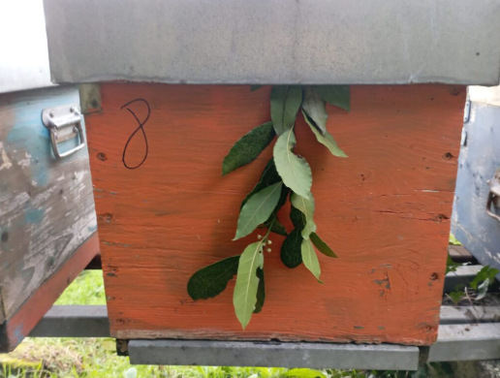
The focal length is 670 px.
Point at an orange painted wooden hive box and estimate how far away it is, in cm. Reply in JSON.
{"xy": [203, 211], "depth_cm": 79.7}
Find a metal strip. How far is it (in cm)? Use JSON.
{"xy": [273, 355], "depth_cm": 84.0}
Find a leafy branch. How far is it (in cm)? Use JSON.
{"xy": [275, 196], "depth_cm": 75.0}
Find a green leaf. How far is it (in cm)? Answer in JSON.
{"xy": [247, 282], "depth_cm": 75.4}
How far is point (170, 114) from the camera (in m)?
0.767
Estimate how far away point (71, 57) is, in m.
0.714
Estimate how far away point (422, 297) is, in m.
0.817
